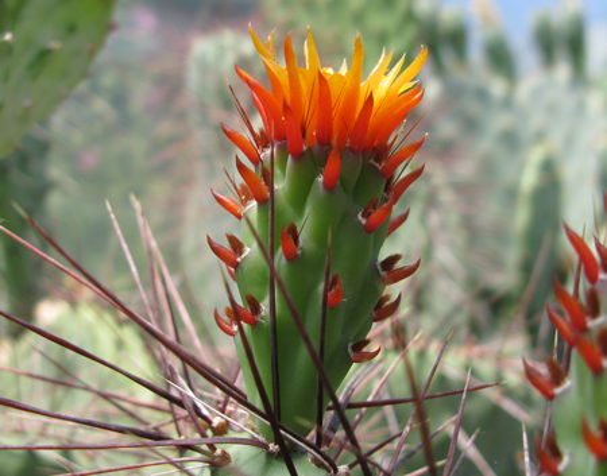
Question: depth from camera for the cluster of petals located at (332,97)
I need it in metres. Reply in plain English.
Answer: Seen from the camera, the cluster of petals located at (332,97) lies at a depth of 0.141 metres.

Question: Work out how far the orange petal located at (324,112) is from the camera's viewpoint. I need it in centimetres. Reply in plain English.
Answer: The orange petal located at (324,112) sits 13.8 centimetres from the camera.

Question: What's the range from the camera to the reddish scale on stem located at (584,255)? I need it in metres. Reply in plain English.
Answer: The distance from the camera to the reddish scale on stem located at (584,255) is 0.125 metres.

